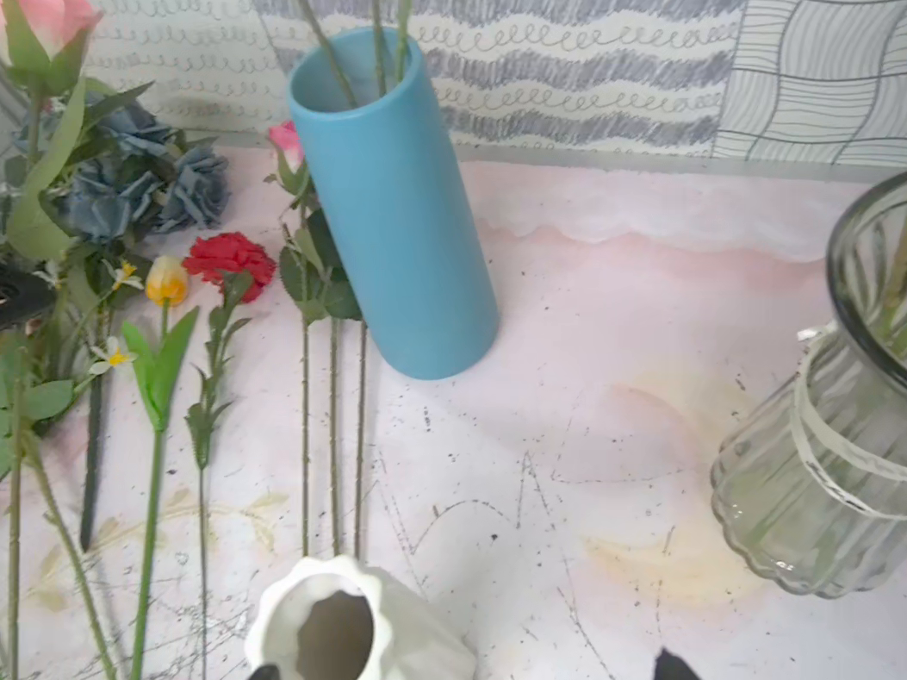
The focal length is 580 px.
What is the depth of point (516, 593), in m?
0.361
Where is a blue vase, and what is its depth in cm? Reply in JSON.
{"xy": [394, 215], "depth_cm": 31.2}
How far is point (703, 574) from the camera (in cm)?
34.8
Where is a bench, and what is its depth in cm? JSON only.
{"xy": [625, 439], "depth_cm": 39.6}
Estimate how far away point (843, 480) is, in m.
0.237
